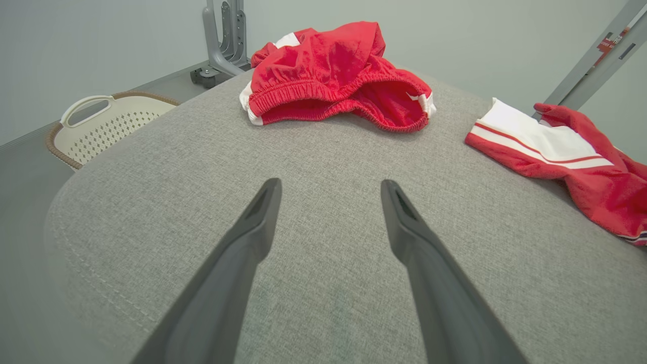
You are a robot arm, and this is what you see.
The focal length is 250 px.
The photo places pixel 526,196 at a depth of 23 cm.
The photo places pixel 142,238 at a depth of 17 cm.
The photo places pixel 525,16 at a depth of 53 cm.
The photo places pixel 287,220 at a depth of 18 cm.
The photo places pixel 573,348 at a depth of 15 cm.
